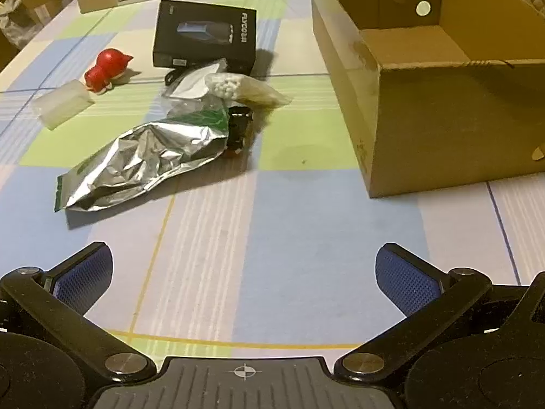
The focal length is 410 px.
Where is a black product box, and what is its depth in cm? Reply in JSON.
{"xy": [205, 38], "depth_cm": 48.0}
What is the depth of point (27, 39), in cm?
118.9
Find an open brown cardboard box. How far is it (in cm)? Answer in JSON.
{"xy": [478, 100], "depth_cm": 27.4}
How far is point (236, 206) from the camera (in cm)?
35.7
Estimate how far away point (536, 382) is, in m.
0.043
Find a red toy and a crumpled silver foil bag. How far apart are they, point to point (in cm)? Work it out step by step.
Red toy: pixel (107, 67), depth ~ 53.1 cm
Crumpled silver foil bag: pixel (148, 165), depth ~ 37.0 cm
Difference across the image ~ 16.1 cm
Depth difference = 53.1 - 37.0 = 16.1 cm
Total distance = sqrt(difference across the image**2 + depth difference**2) = sqrt(16.1**2 + 16.1**2) = 22.8 cm
